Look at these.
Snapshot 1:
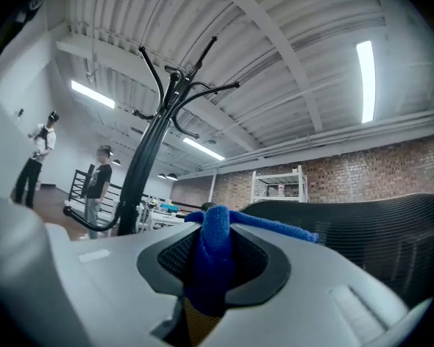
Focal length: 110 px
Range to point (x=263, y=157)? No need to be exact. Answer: About 3.0 meters
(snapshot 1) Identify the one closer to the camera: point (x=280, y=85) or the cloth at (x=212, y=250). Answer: The cloth at (x=212, y=250)
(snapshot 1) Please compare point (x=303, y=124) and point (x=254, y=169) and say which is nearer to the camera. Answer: Point (x=303, y=124)
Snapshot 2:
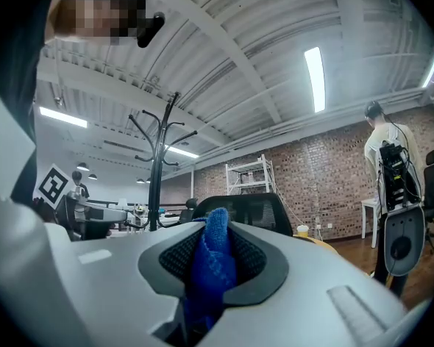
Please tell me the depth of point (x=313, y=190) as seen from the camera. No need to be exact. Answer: About 1.9 meters
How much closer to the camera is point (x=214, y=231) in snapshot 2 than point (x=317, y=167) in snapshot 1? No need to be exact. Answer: 1.8 meters
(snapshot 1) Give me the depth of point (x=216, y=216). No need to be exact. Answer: About 0.1 meters
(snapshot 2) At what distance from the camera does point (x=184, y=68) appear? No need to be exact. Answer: About 1.3 meters
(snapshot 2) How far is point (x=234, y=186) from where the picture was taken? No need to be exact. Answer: About 2.6 meters
